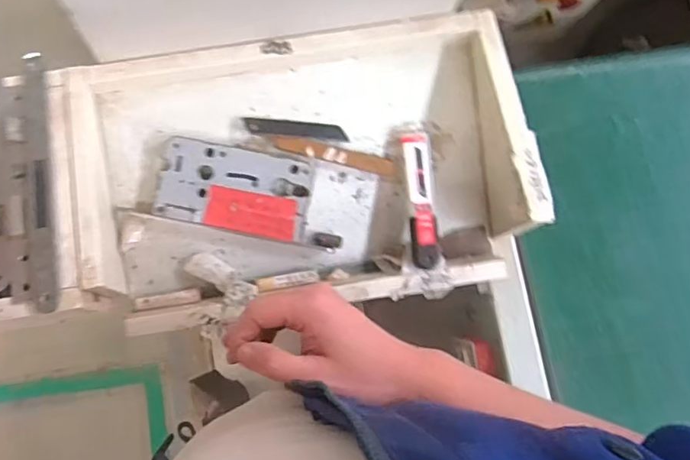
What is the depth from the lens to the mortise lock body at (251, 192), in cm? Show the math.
Edge pixels: (157, 172), (372, 223)
Real span across the view ≈ 20.8 cm
Apparent span = √((372 - 157)² + (223 - 172)²) = 221 px
Focal length ≈ 560 px
Depth = focal length × real span / apparent span = 560 × 20.8 / 221 = 52.7 cm
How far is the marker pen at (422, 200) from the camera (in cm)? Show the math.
Edge pixels: (413, 130), (428, 270)
Real span across the view ≈ 13.3 cm
Apparent span = √((428 - 413)² + (270 - 130)²) = 141 px
Depth = focal length × real span / apparent span = 560 × 13.3 / 141 = 52.8 cm
